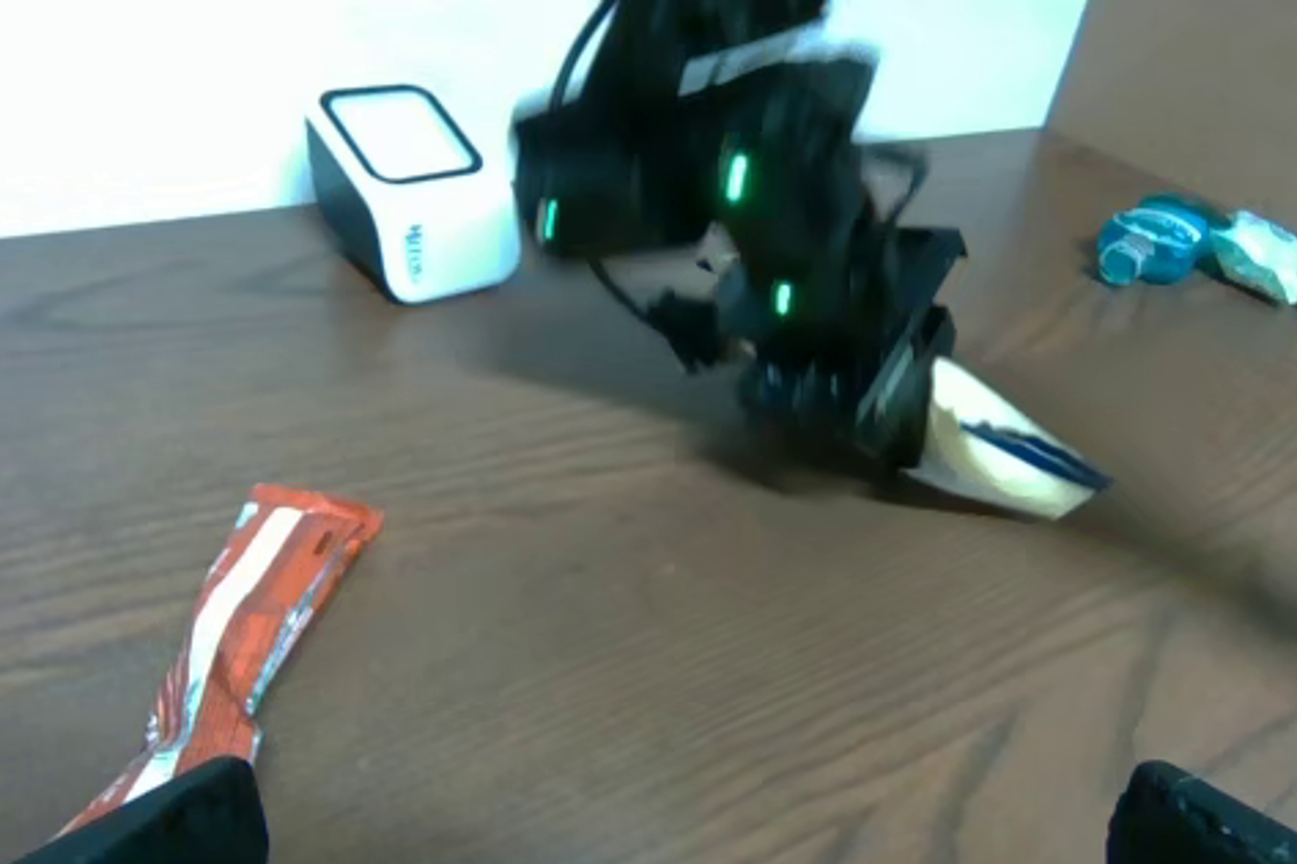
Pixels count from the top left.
**From this photo, how wide is the bottle at (1153, 245)?**
I'd estimate 3.3 inches.

**Which is further into the scene, the bottle at (1153, 245) or the orange packet at (300, 536)?**
That would be the bottle.

**Can you measure the bottle at (1153, 245) to the orange packet at (300, 536)?**
approx 25.8 inches

